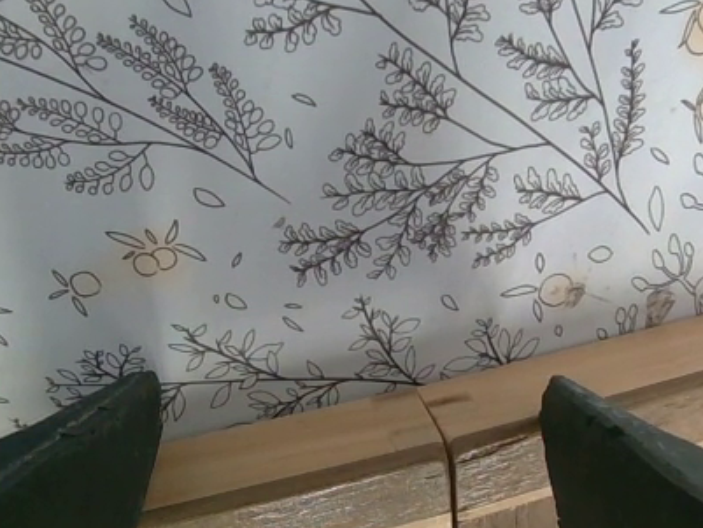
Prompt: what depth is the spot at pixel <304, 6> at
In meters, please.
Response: Looks like 0.129 m.

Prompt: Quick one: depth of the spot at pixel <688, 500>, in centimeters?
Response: That's 8.1 cm.

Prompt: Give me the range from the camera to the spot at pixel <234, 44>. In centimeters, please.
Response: 12.9 cm, roughly.

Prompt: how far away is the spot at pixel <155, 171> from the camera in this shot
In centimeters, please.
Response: 13.4 cm or so.

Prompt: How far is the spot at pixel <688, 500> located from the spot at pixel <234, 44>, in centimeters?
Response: It comes to 10.5 cm.

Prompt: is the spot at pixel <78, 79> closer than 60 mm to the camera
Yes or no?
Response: No

